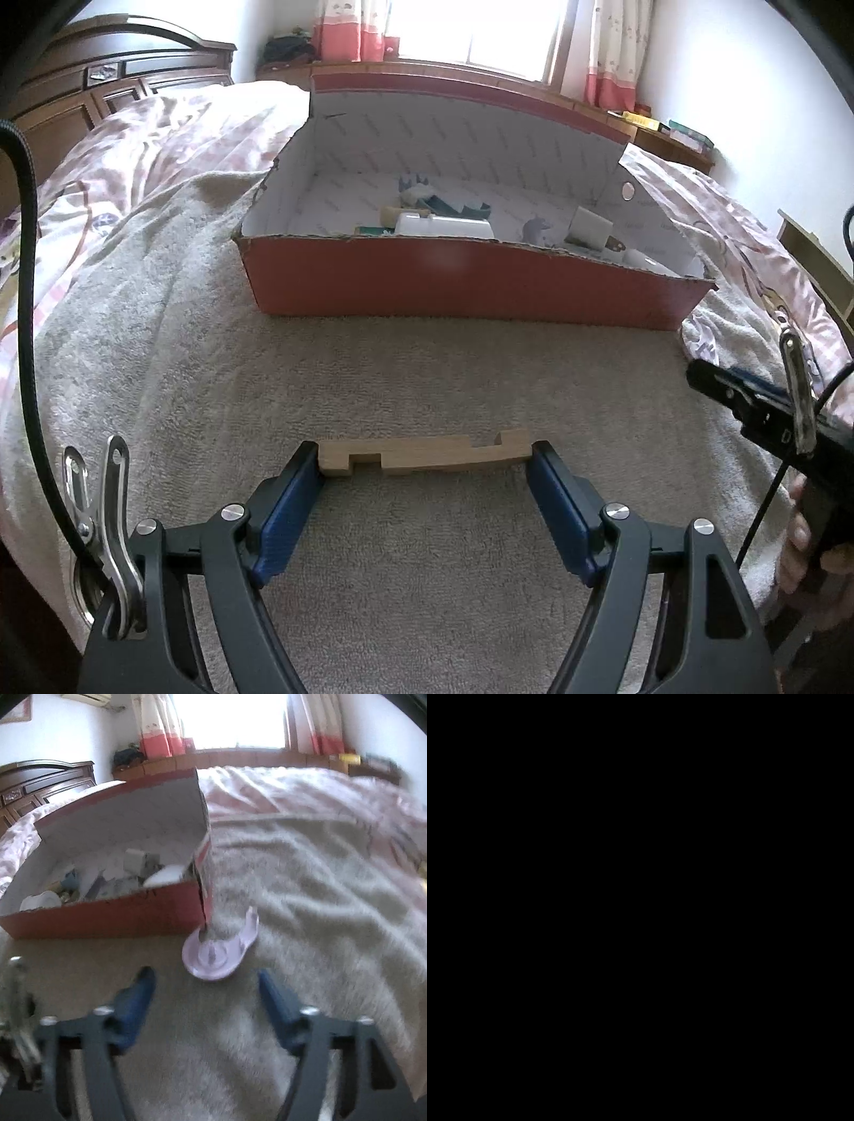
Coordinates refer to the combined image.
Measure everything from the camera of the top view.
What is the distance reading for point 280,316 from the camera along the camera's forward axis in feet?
0.489

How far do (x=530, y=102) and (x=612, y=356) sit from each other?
0.205 meters

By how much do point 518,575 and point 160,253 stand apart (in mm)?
272

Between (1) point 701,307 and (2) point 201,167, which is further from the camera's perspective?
(2) point 201,167

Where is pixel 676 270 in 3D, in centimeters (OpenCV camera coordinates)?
(18.7, -6.7, 18.9)

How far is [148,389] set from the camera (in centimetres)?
11.0

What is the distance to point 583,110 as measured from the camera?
1.745 metres

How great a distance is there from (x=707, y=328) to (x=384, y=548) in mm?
289

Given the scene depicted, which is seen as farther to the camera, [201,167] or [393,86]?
[201,167]

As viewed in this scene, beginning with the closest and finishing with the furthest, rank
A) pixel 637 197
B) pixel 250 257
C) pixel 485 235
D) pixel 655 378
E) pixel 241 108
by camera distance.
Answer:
pixel 250 257 → pixel 485 235 → pixel 655 378 → pixel 637 197 → pixel 241 108

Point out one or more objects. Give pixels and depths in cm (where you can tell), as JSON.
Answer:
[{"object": "grey towel", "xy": [416, 374], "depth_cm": 14.3}, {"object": "pink patterned bedspread", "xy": [134, 139]}, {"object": "red cardboard box", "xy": [469, 281], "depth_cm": 13.9}, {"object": "wooden headboard", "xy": [106, 80]}]

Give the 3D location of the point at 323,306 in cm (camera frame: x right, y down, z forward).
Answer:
(-4.8, -2.5, 14.7)

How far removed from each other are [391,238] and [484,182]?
19.0 cm

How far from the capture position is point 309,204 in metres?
0.206

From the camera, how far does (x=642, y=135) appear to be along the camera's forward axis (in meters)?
1.553

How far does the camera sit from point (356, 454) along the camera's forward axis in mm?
108

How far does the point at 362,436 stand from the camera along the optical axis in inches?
4.90

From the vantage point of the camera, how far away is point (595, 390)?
15.1cm
